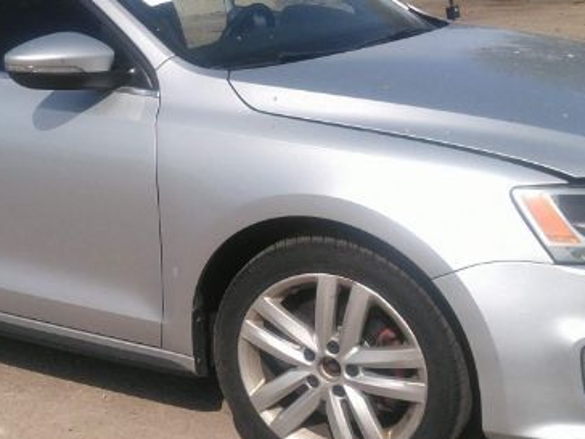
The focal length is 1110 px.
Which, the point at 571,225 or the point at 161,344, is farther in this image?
the point at 161,344

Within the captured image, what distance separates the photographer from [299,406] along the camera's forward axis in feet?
10.5

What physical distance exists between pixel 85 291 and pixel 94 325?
11cm

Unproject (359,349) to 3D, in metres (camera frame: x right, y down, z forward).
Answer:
(0.18, 0.36, 3.06)

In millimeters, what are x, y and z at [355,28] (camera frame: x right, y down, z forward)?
(223, -684, 4043)

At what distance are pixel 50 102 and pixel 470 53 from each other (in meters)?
1.40

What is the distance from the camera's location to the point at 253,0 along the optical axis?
12.9 ft

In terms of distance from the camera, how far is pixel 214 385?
3.98 meters

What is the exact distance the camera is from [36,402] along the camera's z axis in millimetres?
3816

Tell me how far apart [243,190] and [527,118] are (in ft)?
2.60

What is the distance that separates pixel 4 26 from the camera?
12.1ft

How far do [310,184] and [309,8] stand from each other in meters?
1.27

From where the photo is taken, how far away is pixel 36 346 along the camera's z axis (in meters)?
4.33

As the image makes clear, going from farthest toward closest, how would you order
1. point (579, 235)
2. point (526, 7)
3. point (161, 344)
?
point (526, 7)
point (161, 344)
point (579, 235)

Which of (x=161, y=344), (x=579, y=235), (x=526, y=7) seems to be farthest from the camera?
(x=526, y=7)

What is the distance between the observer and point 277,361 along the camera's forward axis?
3.26 meters

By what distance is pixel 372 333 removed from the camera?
3.09 meters

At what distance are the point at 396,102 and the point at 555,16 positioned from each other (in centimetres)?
1612

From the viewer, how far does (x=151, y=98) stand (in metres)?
3.32

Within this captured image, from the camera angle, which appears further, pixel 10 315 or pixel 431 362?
pixel 10 315

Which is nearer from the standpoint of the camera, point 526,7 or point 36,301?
point 36,301

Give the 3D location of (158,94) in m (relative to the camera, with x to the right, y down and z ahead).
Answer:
(-0.40, -0.37, 3.31)

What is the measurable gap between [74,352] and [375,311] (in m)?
1.31
